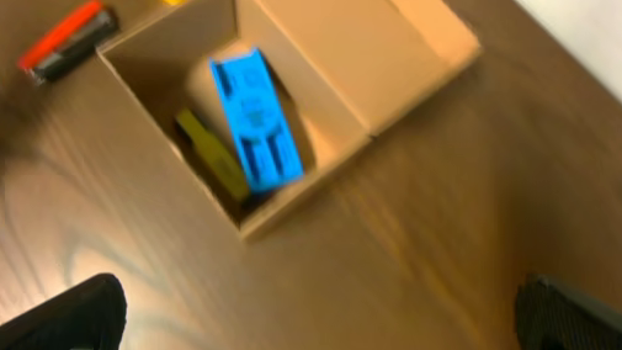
remaining TCP advance to the box @ x=365, y=43 (cm)? Number only.

30.8

From the jaws, how far left or right is the yellow highlighter @ x=212, y=152 (cm)? Number only. Count right as positive.

-10.4

remaining TCP advance to the yellow highlighter @ x=212, y=152 (cm)? Number only.

28.8

gripper to the box @ x=365, y=43: go left or go right?

right

wrist view, how much up or down to line the jaws with the box @ x=365, y=43 (cm)? Number only. Use signs: + is down.

-1.4

